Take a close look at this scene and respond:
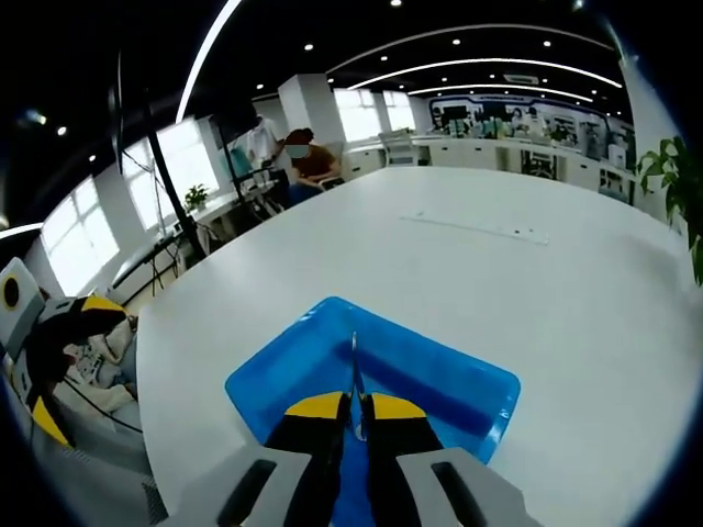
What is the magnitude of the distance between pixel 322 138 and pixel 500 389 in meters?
4.043

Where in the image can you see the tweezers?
[357,374]

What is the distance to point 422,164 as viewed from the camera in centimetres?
255.3

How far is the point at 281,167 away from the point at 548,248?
2.394 metres

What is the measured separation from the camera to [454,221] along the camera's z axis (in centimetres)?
39.6

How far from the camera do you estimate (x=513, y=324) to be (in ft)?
0.618

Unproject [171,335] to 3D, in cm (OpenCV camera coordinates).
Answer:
(-31.3, 9.3, 29.8)

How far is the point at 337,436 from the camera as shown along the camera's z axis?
0.208ft

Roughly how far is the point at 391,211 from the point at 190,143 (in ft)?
14.037

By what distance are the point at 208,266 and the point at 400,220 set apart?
1.571 ft

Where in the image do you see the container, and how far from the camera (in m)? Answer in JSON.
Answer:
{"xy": [452, 384], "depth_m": 0.137}

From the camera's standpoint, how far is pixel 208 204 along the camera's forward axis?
253.2cm

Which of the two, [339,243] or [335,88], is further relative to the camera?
[335,88]

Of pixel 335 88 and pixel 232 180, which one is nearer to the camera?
pixel 232 180

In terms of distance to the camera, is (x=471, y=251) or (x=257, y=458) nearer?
(x=257, y=458)

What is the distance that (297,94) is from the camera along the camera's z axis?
2.742m

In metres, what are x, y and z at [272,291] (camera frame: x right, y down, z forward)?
(-0.123, 0.016, 0.333)

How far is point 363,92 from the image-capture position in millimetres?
4171

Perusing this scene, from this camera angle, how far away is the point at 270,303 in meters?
0.309
